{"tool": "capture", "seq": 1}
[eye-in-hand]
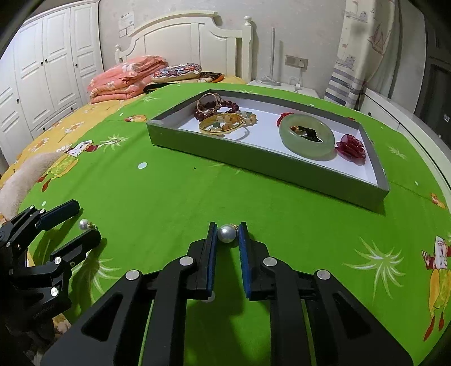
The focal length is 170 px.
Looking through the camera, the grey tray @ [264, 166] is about 6 inches away.
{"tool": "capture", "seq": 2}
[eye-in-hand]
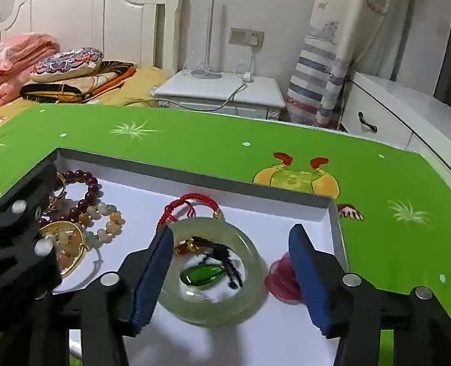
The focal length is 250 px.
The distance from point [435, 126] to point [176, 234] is 19 inches.
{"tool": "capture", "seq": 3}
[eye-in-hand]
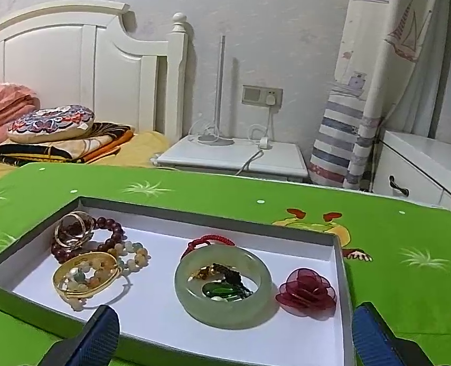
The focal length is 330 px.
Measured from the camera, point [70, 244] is 12 inches away.
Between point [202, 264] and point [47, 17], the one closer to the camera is point [202, 264].
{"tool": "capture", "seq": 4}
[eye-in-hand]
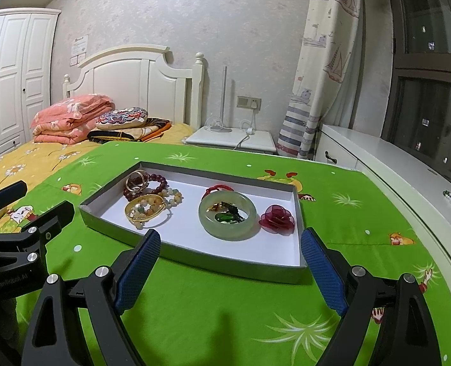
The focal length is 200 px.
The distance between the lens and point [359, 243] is 9 inches.
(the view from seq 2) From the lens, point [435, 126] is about 14 inches away.
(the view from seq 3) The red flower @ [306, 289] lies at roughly 9 inches from the camera.
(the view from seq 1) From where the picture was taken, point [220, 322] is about 3 inches away.
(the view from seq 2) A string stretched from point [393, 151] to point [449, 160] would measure 4 inches.
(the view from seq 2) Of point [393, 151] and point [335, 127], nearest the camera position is point [393, 151].
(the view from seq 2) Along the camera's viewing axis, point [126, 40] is 45 inches out.
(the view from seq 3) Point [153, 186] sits 19 inches from the camera.
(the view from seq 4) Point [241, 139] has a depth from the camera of 44 inches.
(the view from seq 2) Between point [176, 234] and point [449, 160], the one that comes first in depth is point [176, 234].
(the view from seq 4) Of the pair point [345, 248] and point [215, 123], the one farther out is point [215, 123].
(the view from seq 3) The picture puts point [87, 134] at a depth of 47 inches.
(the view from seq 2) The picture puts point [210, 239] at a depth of 7 inches.
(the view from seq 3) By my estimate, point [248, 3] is 49 inches from the camera.
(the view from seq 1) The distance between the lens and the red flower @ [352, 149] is 7 inches.
